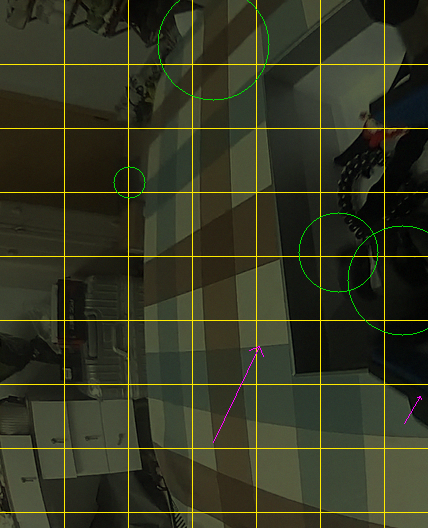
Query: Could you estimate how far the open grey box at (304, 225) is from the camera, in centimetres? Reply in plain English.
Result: 20.2 cm or so.
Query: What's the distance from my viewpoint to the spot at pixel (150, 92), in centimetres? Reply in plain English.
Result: Roughly 172.2 cm from the viewpoint.
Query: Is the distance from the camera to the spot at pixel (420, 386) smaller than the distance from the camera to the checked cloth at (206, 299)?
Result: yes
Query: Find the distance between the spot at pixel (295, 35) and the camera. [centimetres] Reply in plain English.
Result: Around 29.5 cm.
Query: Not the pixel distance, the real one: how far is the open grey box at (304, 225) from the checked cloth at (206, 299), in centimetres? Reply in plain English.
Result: Looks like 20.2 cm.
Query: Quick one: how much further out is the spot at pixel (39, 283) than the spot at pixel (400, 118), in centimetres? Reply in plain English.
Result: The spot at pixel (39, 283) is 164.9 cm farther back.
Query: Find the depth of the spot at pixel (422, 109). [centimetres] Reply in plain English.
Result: 8.2 cm from the camera.
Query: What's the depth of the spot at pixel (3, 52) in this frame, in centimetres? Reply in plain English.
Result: I'd estimate 170.9 cm.
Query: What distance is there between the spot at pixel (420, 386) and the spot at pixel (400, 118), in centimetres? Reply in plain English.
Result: Approximately 7.3 cm.
